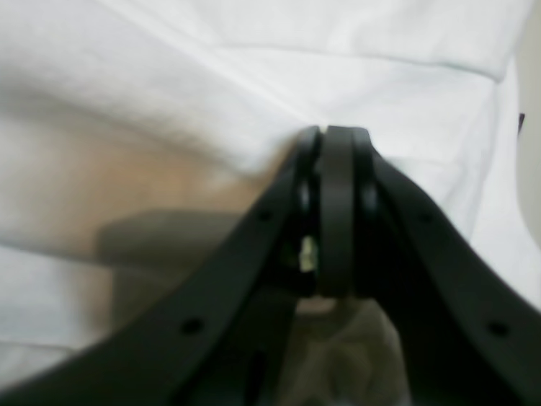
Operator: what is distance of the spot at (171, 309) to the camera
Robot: The spot at (171, 309) sits 6.7 centimetres from the camera.
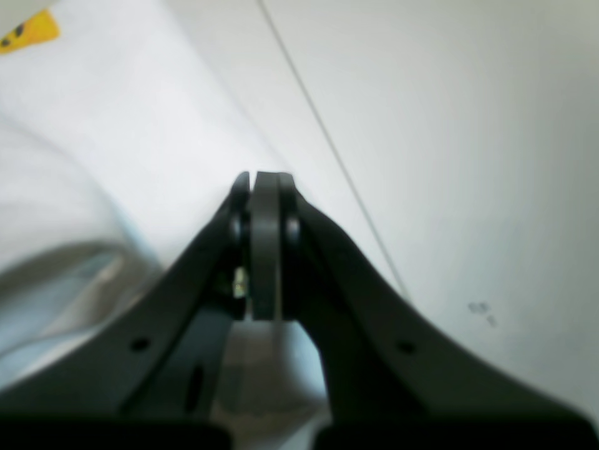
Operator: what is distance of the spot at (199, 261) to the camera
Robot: The spot at (199, 261) sits 7.8 centimetres from the camera.
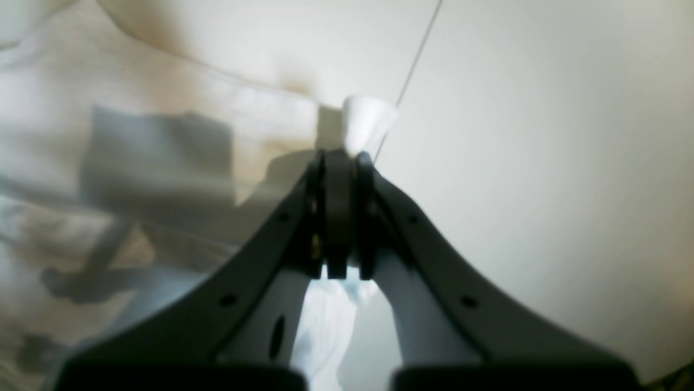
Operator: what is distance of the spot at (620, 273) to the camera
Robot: The spot at (620, 273) sits 35.3 centimetres from the camera.
